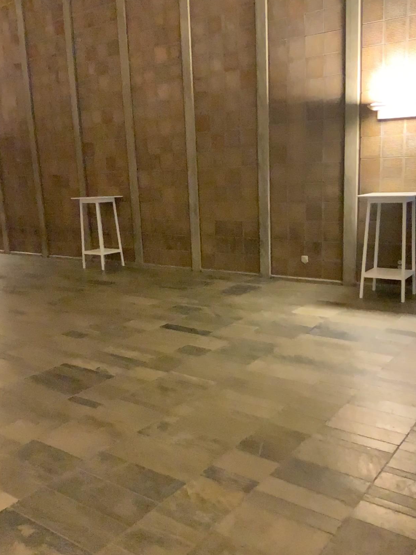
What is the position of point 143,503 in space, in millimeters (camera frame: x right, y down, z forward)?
(-304, 1059, 2514)

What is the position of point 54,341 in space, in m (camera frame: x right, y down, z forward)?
(-1.39, 0.58, 4.88)

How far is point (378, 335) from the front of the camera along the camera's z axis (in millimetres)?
4825

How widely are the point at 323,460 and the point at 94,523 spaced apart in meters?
1.20

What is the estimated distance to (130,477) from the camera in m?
2.72

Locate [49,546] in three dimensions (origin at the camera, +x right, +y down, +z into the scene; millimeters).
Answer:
(-662, 1123, 2238)

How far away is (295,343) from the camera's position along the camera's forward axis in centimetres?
469

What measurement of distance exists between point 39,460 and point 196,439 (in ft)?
2.85

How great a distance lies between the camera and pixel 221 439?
3.07 metres

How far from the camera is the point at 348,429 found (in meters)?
3.13

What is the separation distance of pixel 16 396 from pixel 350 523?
2454 millimetres

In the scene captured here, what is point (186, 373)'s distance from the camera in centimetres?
410

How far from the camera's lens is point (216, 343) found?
4766 mm

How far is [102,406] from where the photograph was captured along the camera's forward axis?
3.57 meters

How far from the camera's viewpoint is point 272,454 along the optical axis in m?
2.88
